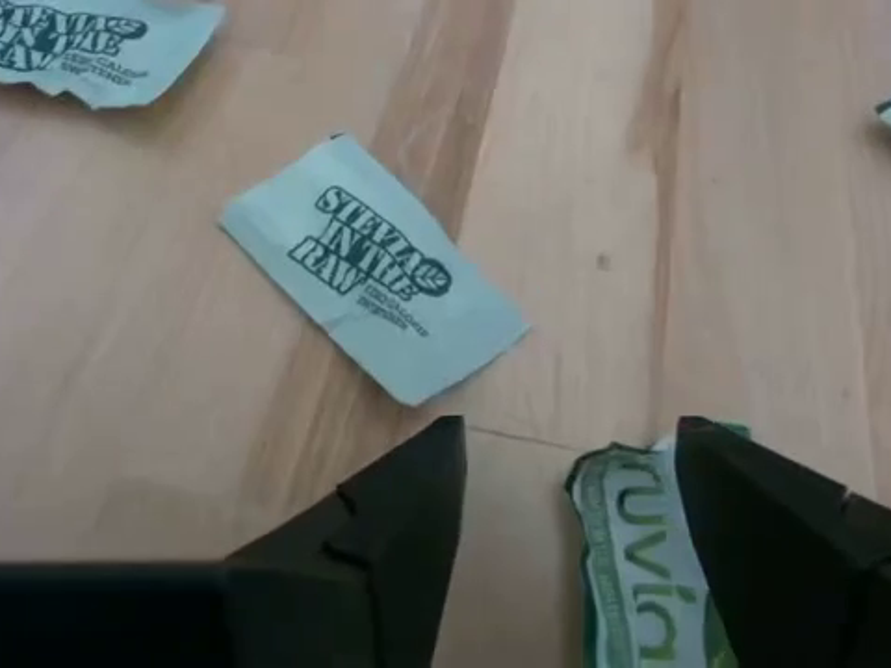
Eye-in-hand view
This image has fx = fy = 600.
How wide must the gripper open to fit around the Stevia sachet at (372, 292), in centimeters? 3 cm
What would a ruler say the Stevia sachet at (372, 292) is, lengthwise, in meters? 0.06 m
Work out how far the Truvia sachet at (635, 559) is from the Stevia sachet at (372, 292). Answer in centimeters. 7 cm
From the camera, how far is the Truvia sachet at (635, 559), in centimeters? 11 cm
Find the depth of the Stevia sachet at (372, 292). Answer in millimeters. 122 mm
